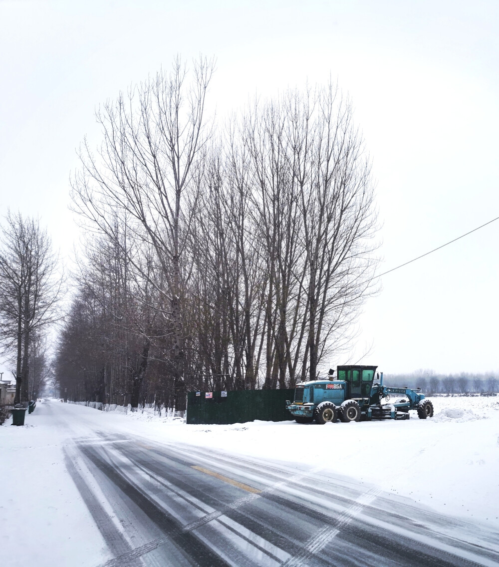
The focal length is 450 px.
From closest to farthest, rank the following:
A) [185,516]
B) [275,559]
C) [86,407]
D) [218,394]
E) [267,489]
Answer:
[275,559] < [185,516] < [267,489] < [218,394] < [86,407]

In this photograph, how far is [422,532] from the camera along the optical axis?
17.9 ft

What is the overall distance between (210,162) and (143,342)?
1583 centimetres

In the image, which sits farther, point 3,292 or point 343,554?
point 3,292

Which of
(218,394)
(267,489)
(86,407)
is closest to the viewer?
(267,489)

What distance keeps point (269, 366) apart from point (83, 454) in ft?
51.5

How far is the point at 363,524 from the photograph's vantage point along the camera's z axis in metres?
5.75

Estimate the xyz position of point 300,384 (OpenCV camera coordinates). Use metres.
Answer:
(2.42, 4.83, 21.58)

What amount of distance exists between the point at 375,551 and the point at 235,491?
3.04 meters

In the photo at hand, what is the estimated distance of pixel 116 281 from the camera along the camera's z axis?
1403 inches

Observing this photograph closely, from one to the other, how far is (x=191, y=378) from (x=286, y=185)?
13.6 metres

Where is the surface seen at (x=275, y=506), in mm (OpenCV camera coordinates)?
(376, 3206, 6480)

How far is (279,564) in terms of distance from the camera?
4457 mm

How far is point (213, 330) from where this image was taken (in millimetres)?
26234

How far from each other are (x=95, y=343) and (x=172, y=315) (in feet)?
70.7

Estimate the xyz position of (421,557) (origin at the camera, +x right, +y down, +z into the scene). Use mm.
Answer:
(1775, 2831, 4660)

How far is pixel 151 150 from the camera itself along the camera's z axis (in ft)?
80.5

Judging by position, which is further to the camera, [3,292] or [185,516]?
[3,292]

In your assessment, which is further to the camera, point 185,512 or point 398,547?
point 185,512

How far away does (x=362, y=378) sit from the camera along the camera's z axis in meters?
22.6

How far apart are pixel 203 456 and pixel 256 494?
427cm

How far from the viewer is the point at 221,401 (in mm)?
23516

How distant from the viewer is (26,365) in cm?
3653
